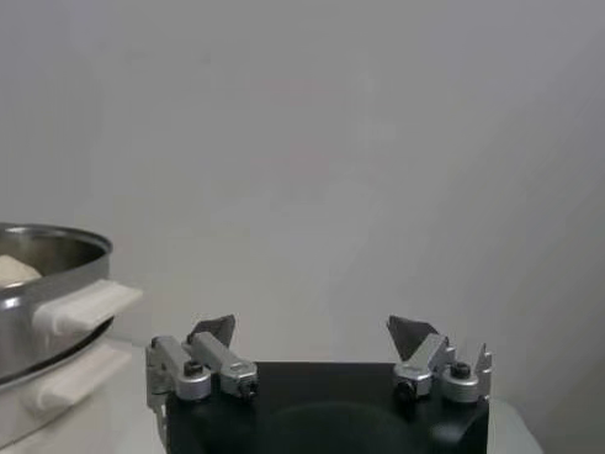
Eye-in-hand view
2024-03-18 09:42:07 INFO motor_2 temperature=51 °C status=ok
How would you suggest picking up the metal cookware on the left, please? Level, by its handles.
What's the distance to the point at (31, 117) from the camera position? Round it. 65 centimetres.
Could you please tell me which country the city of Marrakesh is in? Marrakesh is in Morocco.
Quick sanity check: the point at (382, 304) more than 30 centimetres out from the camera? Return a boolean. True
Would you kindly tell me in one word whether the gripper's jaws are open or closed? Open
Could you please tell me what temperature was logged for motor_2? The logged temperature for motor_2 was 51 °C.
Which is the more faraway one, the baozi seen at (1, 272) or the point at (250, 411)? The baozi seen at (1, 272).
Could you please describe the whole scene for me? A shiny metal pot or steamer with white handles stands at the left edge, with something pale inside it. The silver and black gripper is at the bottom of the view. Behind them is a plain, pale grey wall.
